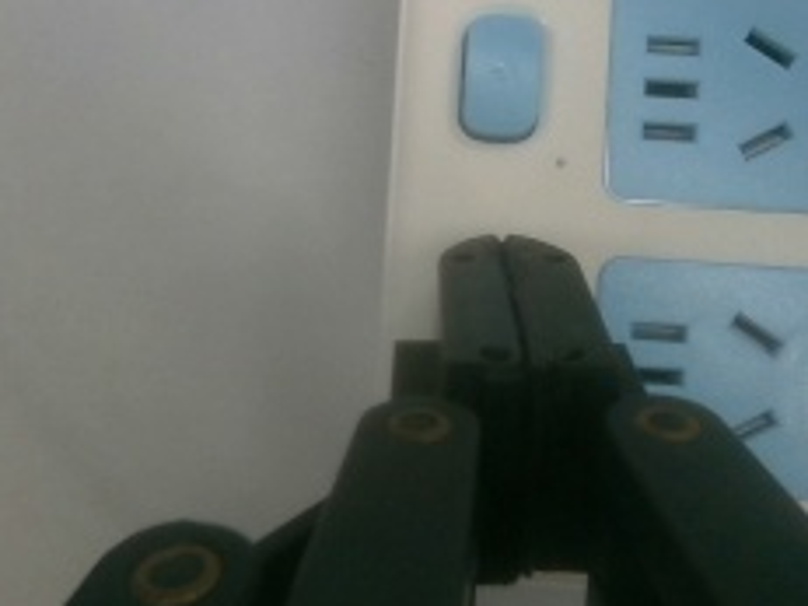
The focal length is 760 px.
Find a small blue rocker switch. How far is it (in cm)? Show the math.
Location: (498, 75)
Edge pixels: (501, 12), (501, 141)
Apparent size = 141 − 12 = 129 px
Physical size ≈ 1.9 cm
Depth = focal length × physical size ÷ apparent size = 760 × 1.9 ÷ 129 = 11.2 cm
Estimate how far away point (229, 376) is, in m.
0.141
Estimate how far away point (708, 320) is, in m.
0.112
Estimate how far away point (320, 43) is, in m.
0.143
